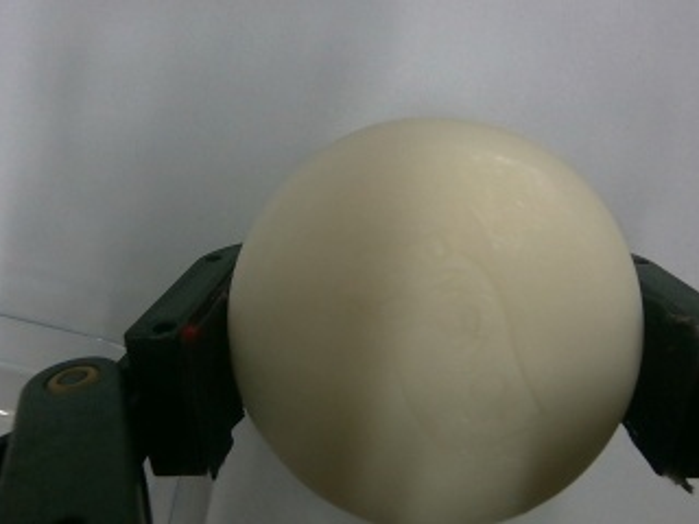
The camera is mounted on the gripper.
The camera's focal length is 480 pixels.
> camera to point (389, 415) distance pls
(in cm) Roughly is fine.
approx. 7 centimeters
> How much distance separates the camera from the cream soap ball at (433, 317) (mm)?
approx. 67 millimeters
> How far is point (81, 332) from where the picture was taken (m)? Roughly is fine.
approx. 0.11 meters
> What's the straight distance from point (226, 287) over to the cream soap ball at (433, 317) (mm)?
approx. 37 millimeters
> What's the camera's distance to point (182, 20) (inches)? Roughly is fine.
approx. 4 inches
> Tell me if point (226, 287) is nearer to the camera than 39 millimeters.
no
